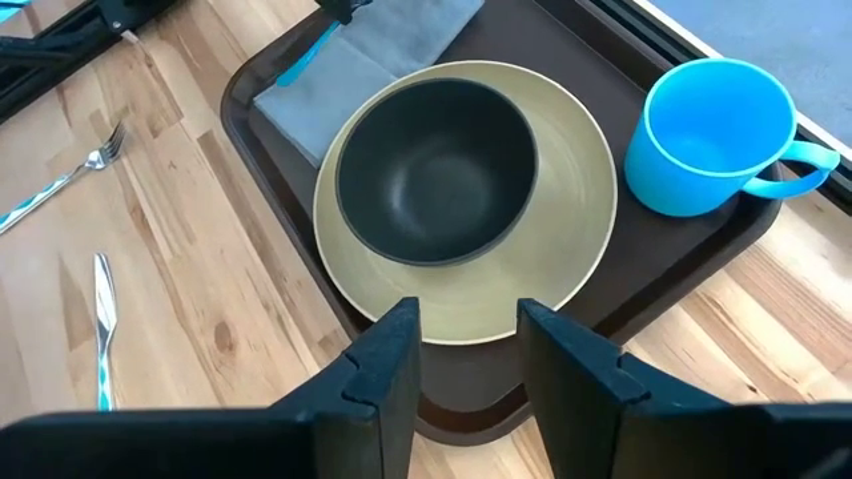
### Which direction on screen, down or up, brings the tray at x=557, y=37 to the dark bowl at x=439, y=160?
down

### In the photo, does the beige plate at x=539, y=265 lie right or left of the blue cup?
left

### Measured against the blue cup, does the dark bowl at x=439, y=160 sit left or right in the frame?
left

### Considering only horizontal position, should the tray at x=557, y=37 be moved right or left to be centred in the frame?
left

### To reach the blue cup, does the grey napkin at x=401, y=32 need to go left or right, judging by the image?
right

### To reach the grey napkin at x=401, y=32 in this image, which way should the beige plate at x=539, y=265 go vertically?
up

